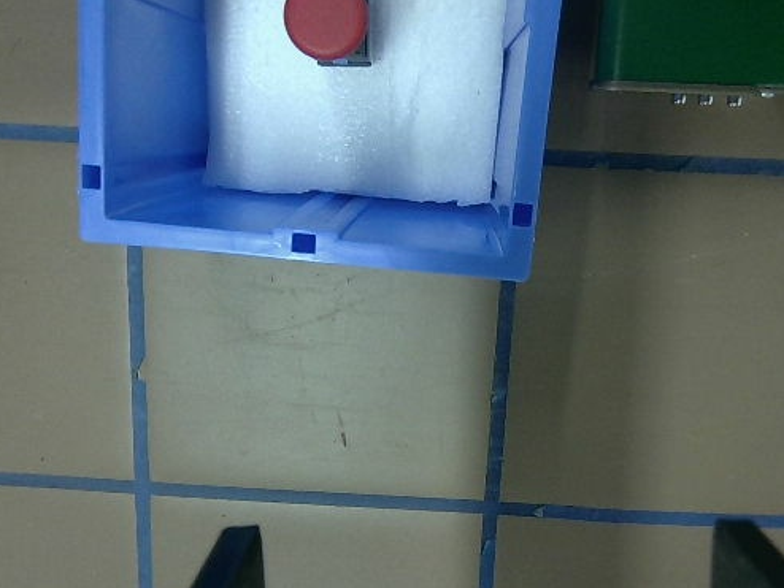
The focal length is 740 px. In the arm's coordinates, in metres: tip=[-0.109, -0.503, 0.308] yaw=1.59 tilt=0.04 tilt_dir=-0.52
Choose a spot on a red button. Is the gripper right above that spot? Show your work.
Red button: pixel (327, 16)
Going straight down, the gripper lands at: (457, 297)
Error right in the picture ≈ -0.058 m
Error up in the picture ≈ 0.150 m
Picture right, in the arm's axes = (cos(yaw), sin(yaw)) = (cos(1.59), sin(1.59)) = (-0.019, 1.000)
Picture up, in the arm's axes = (-sin(yaw), cos(yaw)) = (-1.000, -0.019)
Move = error right × picture right + error up × picture up = -0.058 × (-0.019, 1.000) + 0.150 × (-1.000, -0.019) = (-0.149, -0.061) m
Target = tip + move = (-0.109, -0.503) + (-0.149, -0.061) = (-0.258, -0.564) m
Distance to move = √((-0.149)² + (-0.061)²) = 0.161 m
Lined up (within 0.02 m)? 0.161 ≥ 0.02, so no
